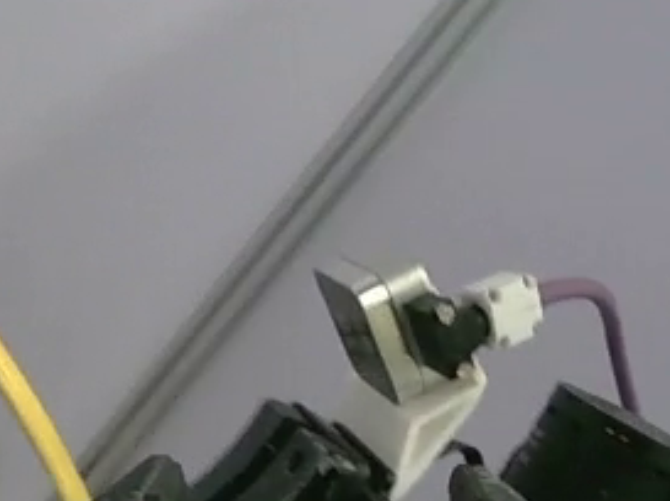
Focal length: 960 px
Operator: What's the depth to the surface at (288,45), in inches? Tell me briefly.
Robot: The distance between the lens and the surface at (288,45) is 28.6 inches.
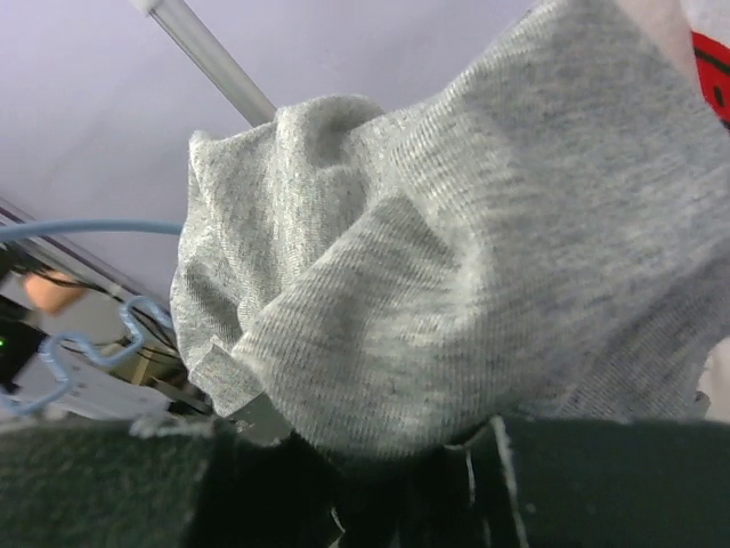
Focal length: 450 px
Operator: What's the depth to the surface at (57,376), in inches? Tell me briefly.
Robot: The distance between the lens and the surface at (57,376) is 17.7 inches.
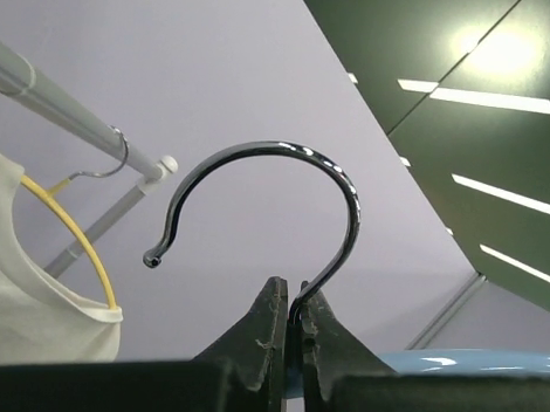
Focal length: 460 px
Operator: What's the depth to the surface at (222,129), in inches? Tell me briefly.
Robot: The distance between the lens and the surface at (222,129) is 32.3 inches.
